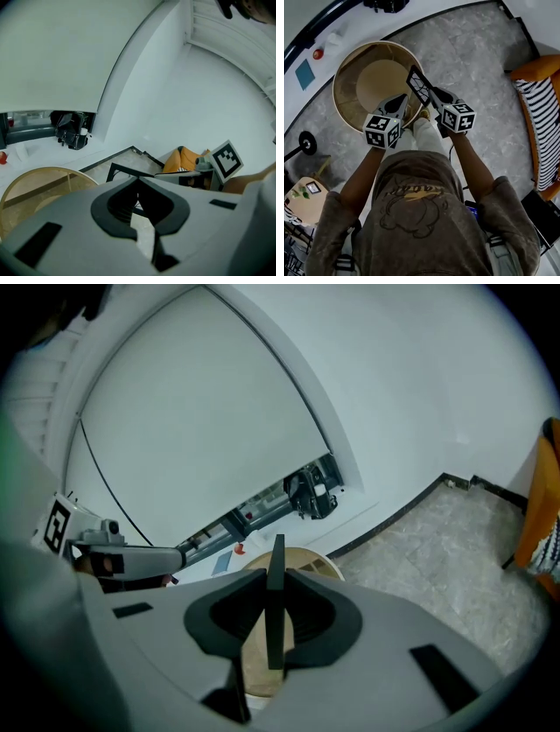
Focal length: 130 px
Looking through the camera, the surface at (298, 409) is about 67.7 centimeters away.
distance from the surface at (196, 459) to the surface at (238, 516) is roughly 59.9 centimeters
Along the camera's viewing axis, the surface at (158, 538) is 92.3 centimeters out.
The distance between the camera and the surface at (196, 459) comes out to 72.7 centimeters.
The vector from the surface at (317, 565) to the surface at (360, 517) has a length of 48.1 centimeters.
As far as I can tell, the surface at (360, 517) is 78.3 centimeters from the camera.
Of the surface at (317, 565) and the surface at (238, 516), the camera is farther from the surface at (238, 516).
